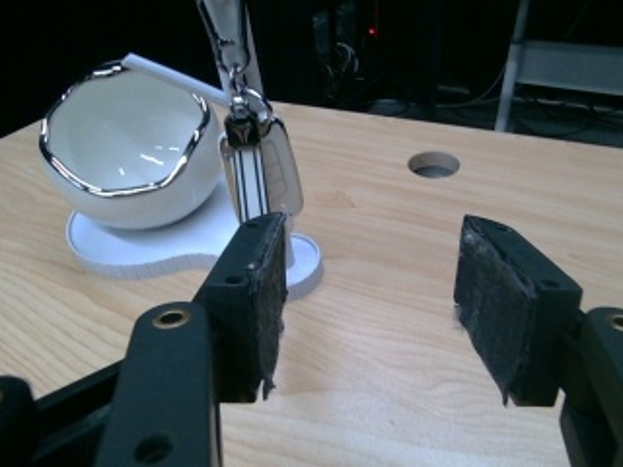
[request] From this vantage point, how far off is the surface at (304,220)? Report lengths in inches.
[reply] The depth of the surface at (304,220) is 14.4 inches.
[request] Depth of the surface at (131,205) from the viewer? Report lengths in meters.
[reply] The camera is separated from the surface at (131,205) by 0.310 meters.
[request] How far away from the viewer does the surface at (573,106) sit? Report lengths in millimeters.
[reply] From the lens, the surface at (573,106) is about 1806 millimeters away.
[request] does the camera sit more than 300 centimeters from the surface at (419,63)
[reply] No.
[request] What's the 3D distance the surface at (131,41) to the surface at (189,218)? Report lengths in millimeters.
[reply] Between the surface at (131,41) and the surface at (189,218), the distance is 1196 millimeters.
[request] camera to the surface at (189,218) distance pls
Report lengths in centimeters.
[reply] The range from the camera to the surface at (189,218) is 36.4 centimeters.
